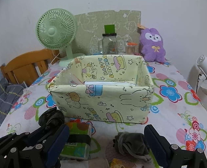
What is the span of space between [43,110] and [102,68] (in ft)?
0.721

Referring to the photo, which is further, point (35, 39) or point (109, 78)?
point (35, 39)

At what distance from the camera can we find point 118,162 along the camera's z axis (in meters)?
0.118

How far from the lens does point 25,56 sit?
2.218 ft

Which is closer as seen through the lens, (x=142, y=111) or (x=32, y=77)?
(x=142, y=111)

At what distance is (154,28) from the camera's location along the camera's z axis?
490mm

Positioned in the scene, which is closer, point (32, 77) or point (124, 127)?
point (124, 127)

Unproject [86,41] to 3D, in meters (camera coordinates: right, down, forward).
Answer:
(-0.109, -0.284, 0.622)

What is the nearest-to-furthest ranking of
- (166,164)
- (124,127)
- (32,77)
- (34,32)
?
(166,164) < (124,127) < (34,32) < (32,77)

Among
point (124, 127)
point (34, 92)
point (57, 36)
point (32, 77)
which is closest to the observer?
point (124, 127)

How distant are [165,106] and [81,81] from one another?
0.257 m

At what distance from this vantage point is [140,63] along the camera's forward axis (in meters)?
0.251

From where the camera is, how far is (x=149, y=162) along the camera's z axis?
12.5 cm

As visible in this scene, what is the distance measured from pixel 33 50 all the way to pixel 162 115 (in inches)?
36.95

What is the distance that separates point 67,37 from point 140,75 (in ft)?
1.244

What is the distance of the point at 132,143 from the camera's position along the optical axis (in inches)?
4.71

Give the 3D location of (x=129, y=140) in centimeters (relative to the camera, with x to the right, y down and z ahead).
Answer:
(3.8, 8.0, 12.5)

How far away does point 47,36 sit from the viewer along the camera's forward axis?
39.1 centimetres

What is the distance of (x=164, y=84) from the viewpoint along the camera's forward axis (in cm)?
30.9

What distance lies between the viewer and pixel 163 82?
32.1cm

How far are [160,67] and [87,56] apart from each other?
341 mm

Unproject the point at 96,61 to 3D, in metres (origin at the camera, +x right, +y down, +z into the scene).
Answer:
(-0.022, -0.065, 0.292)

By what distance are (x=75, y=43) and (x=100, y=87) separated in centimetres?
58.9
